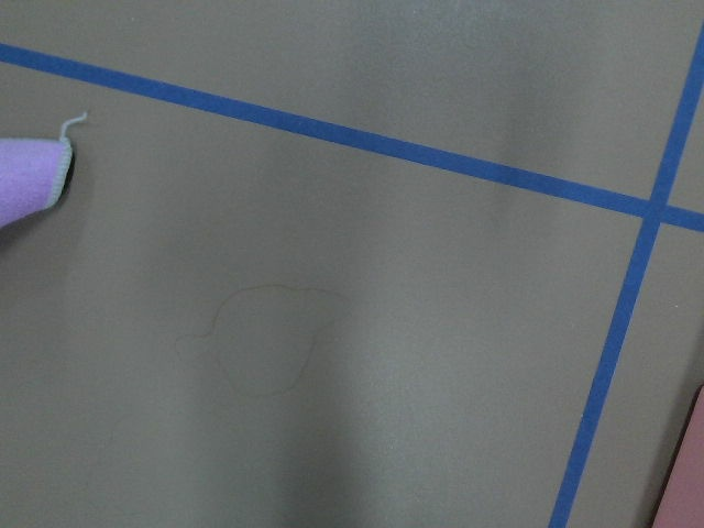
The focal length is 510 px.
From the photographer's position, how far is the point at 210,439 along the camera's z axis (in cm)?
30.8

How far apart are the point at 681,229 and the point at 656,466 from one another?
0.454ft

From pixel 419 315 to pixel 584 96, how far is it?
151mm

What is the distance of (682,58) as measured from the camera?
0.274 m

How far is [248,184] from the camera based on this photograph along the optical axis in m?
0.293

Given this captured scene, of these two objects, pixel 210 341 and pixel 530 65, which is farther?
pixel 210 341

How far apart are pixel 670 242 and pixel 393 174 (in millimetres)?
159

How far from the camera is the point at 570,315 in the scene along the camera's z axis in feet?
0.951

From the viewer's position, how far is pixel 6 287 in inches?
12.03

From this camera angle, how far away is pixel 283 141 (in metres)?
0.289

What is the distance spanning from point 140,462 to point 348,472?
0.419ft

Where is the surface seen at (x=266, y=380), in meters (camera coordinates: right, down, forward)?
(-0.052, 0.070, 0.303)

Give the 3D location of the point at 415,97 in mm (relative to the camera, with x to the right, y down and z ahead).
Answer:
(34, -92, 283)

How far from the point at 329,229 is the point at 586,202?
0.145m

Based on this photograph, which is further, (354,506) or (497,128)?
(354,506)

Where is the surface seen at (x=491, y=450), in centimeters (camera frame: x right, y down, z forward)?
(8.1, 11.1, 29.9)

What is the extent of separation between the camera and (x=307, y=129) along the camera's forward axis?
288 mm

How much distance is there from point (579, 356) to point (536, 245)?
6.9 centimetres

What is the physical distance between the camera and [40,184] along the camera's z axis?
0.915 feet

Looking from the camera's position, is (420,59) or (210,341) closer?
(420,59)

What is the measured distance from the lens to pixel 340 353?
11.77 inches
